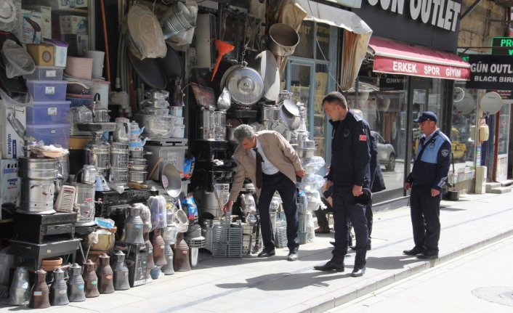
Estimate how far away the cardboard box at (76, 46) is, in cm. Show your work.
Opposite edges: (61, 38), (88, 38)
Physical span: about 29.4 cm
Span in the image = 88 - 61 = 27 px
Focal length: about 670 px
Depth = focal length * physical span / span in the image = 670 * 29.4 / 27 = 729.6 cm
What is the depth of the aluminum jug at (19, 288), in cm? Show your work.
Opposite edges: (21, 266), (18, 305)
Physical span: about 36.0 cm
Span in the image = sqrt((21 - 18)^2 + (305 - 266)^2) = 39 px
Depth = focal length * physical span / span in the image = 670 * 36.0 / 39 = 618.5 cm
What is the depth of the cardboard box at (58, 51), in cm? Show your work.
Opposite edges: (55, 39), (55, 66)
Physical span: about 27.2 cm
Span in the image = 66 - 39 = 27 px
Depth = focal length * physical span / span in the image = 670 * 27.2 / 27 = 675.0 cm
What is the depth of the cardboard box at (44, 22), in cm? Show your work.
Opposite edges: (43, 5), (43, 37)
Physical span: about 33.8 cm
Span in the image = 37 - 5 = 32 px
Depth = focal length * physical span / span in the image = 670 * 33.8 / 32 = 707.7 cm
